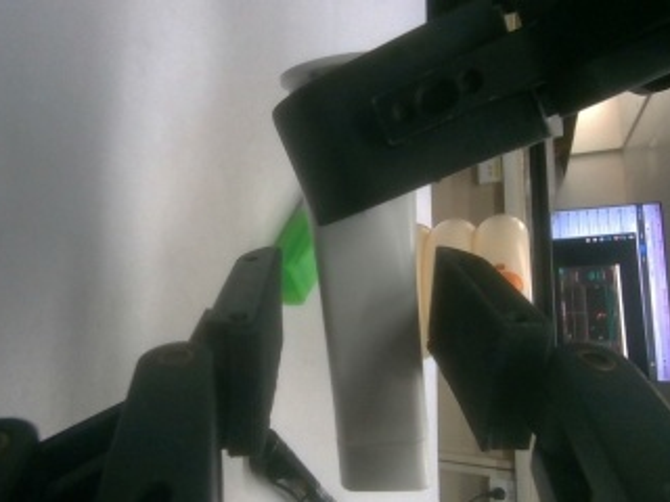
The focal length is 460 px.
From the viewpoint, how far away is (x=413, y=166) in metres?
0.076

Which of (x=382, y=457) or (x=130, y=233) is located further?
(x=130, y=233)

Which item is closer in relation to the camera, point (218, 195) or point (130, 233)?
point (130, 233)

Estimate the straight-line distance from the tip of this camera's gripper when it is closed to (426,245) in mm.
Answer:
210

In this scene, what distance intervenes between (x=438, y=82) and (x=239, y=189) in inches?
4.67

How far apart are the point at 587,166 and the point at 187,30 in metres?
4.849

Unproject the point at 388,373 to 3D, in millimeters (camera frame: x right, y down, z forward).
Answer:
(10, 23, 88)

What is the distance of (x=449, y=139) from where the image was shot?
0.244 ft

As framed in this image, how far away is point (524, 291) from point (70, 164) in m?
0.251

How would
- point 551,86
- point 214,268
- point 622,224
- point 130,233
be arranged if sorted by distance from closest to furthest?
1. point 551,86
2. point 130,233
3. point 214,268
4. point 622,224

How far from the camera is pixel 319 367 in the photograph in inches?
9.17

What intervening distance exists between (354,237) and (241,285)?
0.023 meters

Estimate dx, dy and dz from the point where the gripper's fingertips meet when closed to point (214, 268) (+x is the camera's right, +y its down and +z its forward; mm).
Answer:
(-47, 0, 47)

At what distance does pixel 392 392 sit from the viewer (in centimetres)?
8.8

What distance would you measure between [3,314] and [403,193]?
0.286 ft

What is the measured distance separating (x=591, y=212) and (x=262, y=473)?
464.8 centimetres

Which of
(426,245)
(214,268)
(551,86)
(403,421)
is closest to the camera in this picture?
(551,86)

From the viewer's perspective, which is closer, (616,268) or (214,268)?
(214,268)

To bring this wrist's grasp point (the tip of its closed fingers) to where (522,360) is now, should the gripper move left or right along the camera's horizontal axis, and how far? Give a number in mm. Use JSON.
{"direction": "right", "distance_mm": 24}

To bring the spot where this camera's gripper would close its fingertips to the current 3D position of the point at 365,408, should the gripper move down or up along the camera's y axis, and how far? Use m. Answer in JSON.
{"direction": "down", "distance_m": 0.024}

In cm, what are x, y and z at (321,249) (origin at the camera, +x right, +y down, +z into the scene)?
(-0.3, 0.0, 8.3)

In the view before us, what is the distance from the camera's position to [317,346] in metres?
0.233

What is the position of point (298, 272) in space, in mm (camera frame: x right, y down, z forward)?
(-16, 9, 192)

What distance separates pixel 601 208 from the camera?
416.2cm

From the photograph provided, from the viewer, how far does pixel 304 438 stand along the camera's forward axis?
0.214 m

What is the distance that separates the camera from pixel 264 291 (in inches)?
3.27

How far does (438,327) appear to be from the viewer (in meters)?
0.093
